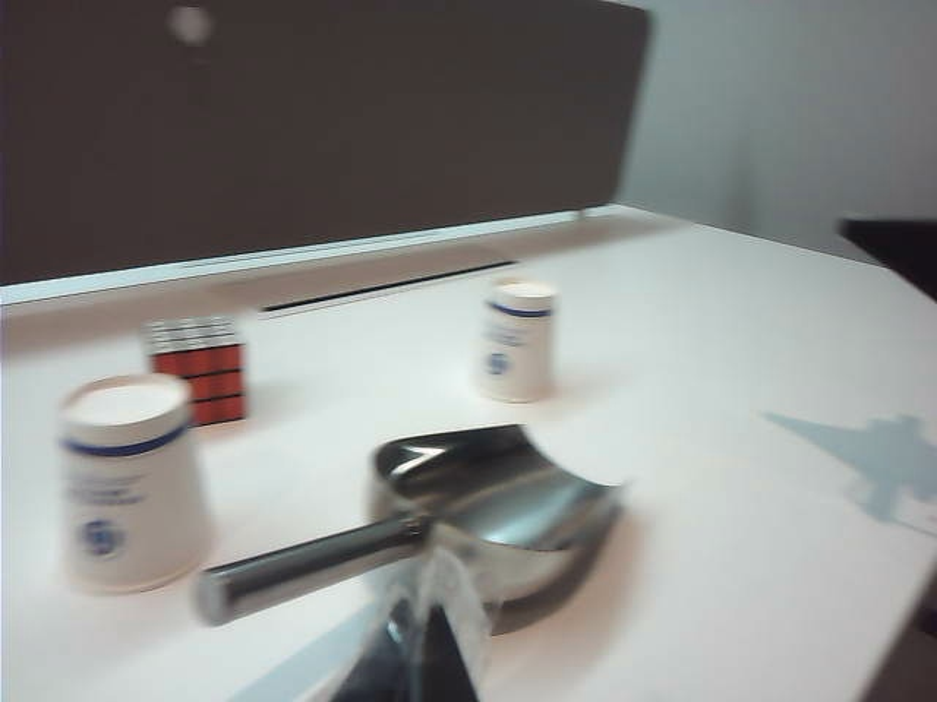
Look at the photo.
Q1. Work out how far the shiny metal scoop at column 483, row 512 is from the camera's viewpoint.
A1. 0.382 m.

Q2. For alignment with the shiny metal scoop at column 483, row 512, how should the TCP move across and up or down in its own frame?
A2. Right by 0.009 m, down by 0.186 m.

